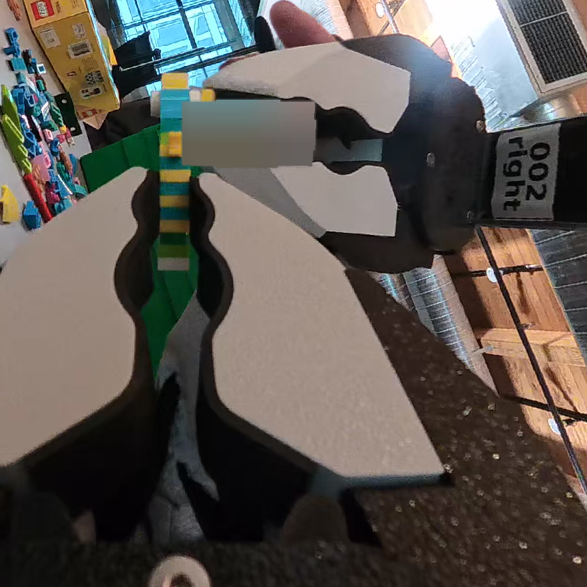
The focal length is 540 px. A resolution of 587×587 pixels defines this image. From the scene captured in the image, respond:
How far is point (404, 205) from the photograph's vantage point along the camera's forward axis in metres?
0.231

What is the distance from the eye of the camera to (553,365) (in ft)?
16.574

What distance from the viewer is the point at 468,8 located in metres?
2.802

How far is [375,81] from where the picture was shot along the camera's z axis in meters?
0.201

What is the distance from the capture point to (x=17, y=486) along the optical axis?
0.198 ft

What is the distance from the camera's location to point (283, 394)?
7.7 cm

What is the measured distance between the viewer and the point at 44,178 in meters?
0.296

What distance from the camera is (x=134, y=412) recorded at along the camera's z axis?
0.070 meters
